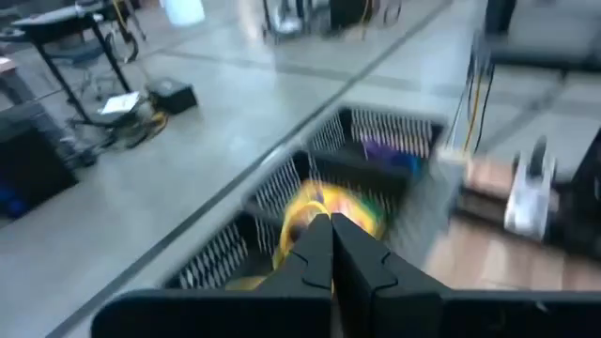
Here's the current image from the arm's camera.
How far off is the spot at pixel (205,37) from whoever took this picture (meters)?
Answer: Approximately 5.109 meters
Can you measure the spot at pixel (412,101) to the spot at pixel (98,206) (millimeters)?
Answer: Approximately 2538 millimeters
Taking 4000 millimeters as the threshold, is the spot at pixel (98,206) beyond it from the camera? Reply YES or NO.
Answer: NO
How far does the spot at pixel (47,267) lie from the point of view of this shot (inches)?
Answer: Approximately 68.8 inches
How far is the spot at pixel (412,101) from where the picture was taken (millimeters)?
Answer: Approximately 2552 millimeters
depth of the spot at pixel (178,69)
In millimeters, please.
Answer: Approximately 4109 millimeters
